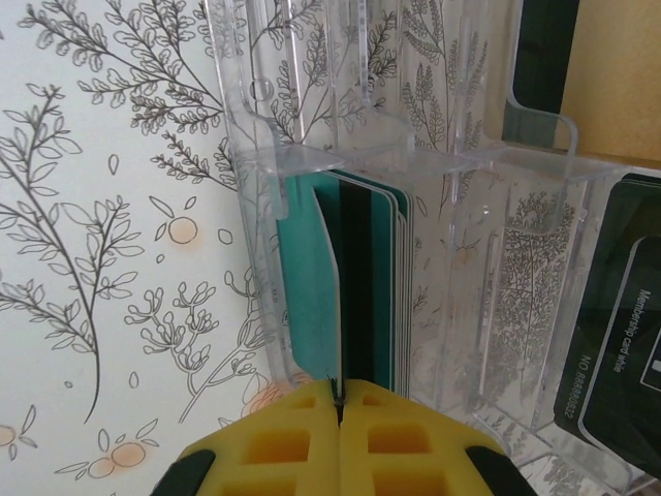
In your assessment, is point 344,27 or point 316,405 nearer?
point 316,405

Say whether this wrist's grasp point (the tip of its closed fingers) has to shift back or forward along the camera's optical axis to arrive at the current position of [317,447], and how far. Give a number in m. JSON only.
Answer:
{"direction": "back", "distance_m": 0.030}

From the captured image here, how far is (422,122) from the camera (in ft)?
0.497

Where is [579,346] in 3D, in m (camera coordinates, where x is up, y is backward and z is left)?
(-0.030, -0.122, -0.075)

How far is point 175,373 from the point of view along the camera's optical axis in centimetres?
14.9

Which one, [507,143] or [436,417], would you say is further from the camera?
[507,143]

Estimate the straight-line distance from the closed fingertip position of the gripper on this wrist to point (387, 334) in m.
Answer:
0.027

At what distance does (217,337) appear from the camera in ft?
0.494

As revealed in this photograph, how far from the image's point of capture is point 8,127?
10.1 centimetres

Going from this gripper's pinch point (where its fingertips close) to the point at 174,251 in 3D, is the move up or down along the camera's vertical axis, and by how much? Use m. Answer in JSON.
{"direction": "up", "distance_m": 0.034}

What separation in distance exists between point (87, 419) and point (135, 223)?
0.075m

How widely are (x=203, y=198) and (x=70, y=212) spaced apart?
1.46 inches

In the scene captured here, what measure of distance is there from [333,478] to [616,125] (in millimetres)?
88

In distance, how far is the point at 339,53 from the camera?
12.8 cm

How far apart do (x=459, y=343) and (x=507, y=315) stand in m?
0.034

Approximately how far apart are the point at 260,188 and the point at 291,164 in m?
0.018

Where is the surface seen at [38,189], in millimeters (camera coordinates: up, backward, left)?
(16, -108, 80)

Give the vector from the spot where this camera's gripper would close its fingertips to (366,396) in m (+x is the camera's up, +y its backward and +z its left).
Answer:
(0.006, 0.012, -0.005)

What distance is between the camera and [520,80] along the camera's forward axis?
0.310 ft

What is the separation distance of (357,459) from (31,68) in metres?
0.115

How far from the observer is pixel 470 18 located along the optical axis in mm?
143

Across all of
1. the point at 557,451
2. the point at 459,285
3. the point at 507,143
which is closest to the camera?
the point at 507,143

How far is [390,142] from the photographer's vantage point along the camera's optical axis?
0.487ft

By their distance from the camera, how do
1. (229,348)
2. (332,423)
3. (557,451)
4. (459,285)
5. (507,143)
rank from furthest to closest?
(557,451) > (459,285) > (229,348) > (507,143) > (332,423)

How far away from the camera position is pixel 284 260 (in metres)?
0.141

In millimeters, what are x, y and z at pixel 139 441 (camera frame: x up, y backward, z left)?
(-75, -154, 75)
